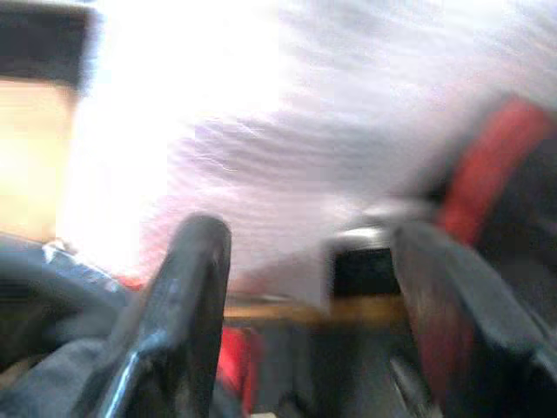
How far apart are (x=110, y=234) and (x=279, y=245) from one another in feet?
0.32

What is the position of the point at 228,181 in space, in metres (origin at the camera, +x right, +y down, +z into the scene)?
(-0.024, -0.012, 0.164)

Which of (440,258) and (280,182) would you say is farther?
(280,182)

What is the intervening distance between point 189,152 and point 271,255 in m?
0.10

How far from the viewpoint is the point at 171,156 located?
155mm

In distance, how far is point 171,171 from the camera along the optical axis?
0.523ft

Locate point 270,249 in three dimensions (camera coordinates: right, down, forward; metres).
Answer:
(-0.006, 0.026, 0.221)

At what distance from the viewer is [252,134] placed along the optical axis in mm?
146

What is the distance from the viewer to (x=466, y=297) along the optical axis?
0.07 metres

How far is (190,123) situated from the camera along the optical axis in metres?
0.14

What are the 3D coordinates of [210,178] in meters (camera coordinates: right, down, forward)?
(-0.032, -0.013, 0.161)

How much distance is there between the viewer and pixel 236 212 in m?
0.18

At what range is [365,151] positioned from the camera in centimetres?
17.2

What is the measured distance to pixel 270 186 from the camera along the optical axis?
0.561ft

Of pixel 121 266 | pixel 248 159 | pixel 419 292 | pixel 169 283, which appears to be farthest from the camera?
pixel 121 266

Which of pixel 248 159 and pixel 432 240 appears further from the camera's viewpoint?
pixel 248 159

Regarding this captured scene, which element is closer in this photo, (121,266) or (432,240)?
(432,240)

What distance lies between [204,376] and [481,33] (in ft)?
0.54

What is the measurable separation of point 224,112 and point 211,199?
0.05 meters

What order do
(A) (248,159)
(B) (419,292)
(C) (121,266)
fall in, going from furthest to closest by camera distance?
1. (C) (121,266)
2. (A) (248,159)
3. (B) (419,292)

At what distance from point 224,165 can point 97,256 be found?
0.356ft

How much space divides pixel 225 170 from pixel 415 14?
0.314 ft

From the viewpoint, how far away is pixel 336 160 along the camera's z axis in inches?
6.66
